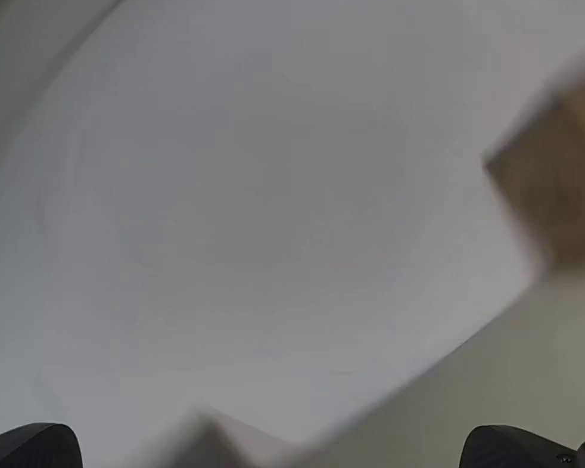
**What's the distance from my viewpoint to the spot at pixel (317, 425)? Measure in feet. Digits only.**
4.0

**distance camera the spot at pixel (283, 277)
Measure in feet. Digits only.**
4.3

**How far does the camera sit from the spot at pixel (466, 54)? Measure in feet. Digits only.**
4.0

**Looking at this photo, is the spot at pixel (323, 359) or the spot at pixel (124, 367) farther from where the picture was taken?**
spot at pixel (124, 367)

